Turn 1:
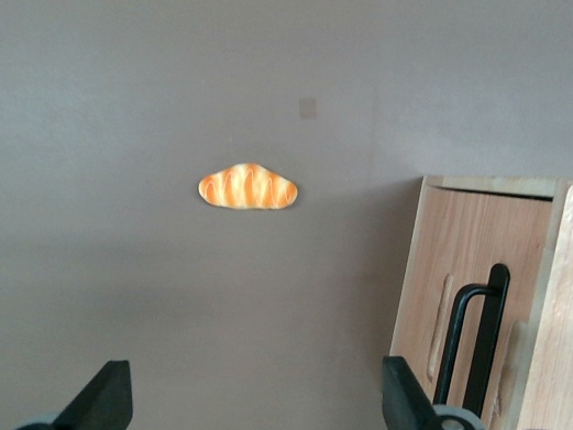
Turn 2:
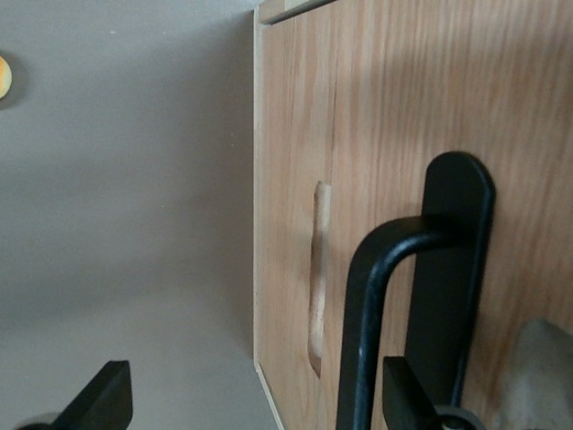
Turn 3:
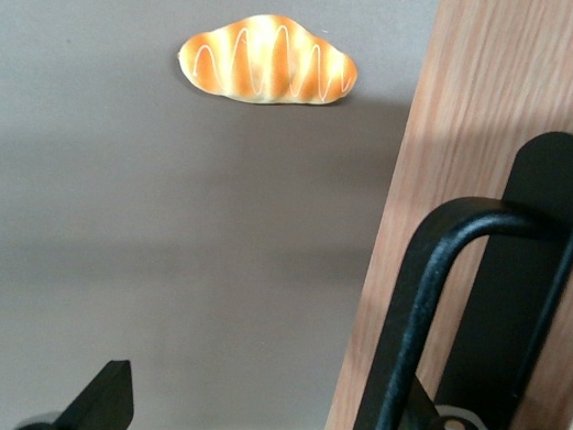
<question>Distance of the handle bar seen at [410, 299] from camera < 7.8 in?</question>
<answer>Yes.</answer>
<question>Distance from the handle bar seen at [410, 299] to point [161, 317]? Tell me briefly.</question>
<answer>12 in or so.</answer>
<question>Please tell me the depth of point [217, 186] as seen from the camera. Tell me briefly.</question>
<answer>Approximately 14 in.</answer>
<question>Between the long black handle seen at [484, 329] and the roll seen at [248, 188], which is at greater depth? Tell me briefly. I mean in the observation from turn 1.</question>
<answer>The roll is more distant.</answer>
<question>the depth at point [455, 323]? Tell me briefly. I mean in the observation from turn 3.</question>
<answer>About 6 in from the camera.</answer>
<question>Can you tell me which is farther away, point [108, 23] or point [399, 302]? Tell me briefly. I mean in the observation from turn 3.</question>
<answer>Point [108, 23], by depth.</answer>
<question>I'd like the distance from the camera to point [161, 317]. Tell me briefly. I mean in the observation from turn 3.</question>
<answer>I'd estimate 15 in.</answer>
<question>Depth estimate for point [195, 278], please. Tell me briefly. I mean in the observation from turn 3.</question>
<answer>That's 15 in.</answer>
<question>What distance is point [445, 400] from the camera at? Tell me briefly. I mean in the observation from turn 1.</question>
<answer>I'd estimate 15 in.</answer>
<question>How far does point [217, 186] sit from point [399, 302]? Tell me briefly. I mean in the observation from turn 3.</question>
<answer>Roughly 10 in.</answer>
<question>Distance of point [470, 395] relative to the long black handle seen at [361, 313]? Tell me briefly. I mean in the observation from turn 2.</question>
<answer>Roughly 2 in in a straight line.</answer>
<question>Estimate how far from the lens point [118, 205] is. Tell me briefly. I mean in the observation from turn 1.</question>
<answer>Somewhere near 24 in.</answer>
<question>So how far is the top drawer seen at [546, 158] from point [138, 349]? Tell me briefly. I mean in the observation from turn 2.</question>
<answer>That's roughly 15 in.</answer>
